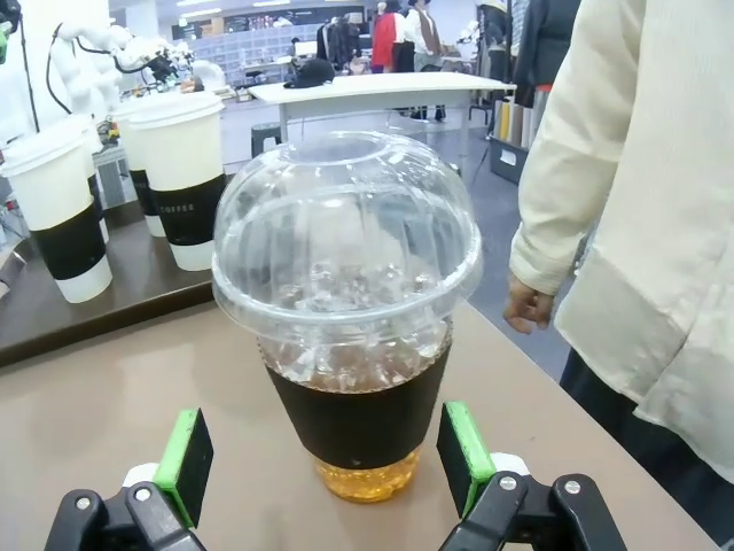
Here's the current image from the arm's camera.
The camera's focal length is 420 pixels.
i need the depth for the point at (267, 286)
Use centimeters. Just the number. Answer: 11.4
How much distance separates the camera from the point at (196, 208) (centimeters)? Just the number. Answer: 35.5
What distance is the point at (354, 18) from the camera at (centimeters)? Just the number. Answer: 545.4
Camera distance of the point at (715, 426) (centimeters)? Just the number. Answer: 23.6
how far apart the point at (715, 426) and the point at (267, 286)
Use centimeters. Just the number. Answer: 35.0
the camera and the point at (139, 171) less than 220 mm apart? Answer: No.
